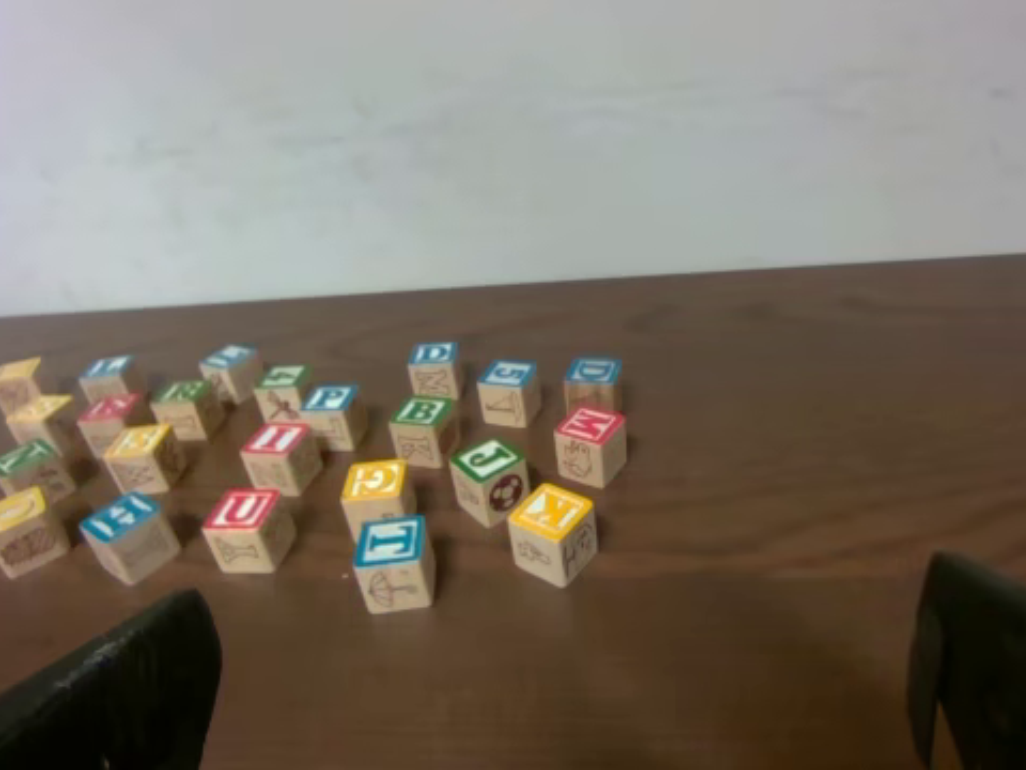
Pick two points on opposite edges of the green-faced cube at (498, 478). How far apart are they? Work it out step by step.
True span: about 4.0 cm
Endpoints: (459, 498), (526, 464)
Span in pixels = sqrt((526 - 459)^2 + (498 - 464)^2) = 75 px
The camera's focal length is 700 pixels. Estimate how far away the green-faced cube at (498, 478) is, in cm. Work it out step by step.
Distance = focal length * true span / span in pixels = 700 * 4.0 / 75 = 37.3 cm
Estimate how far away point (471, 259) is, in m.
0.624
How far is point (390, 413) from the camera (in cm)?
46.6
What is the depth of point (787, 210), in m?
0.577
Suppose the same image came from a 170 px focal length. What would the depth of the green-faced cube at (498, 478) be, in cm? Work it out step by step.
Distance = focal length * true span / span in pixels = 170 * 4.0 / 75 = 9.1 cm
